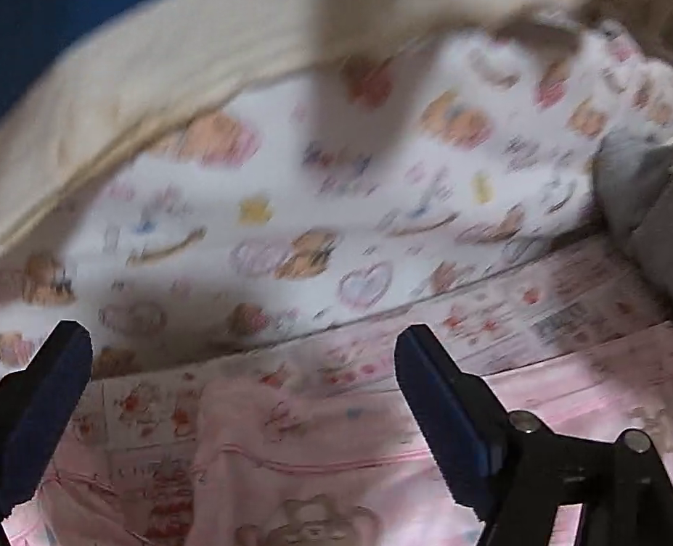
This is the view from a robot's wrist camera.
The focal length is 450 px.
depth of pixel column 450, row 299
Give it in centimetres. It's roughly 26.4 centimetres from the lens.
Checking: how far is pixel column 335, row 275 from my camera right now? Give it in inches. It's 9.6 inches away.
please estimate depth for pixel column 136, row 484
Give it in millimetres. Close to 158 millimetres.
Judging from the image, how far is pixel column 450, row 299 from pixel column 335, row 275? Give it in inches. It comes to 2.9 inches.
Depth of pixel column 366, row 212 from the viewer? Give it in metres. 0.212 metres, roughly.
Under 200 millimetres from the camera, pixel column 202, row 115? Yes.
